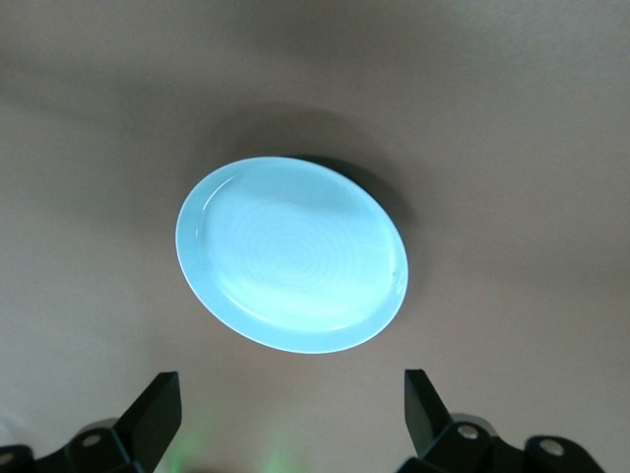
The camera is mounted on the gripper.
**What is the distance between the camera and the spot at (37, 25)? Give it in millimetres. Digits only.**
254

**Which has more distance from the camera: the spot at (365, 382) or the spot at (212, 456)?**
spot at (212, 456)

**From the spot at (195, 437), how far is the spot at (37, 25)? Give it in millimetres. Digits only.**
484

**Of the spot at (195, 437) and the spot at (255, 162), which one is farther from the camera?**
spot at (195, 437)

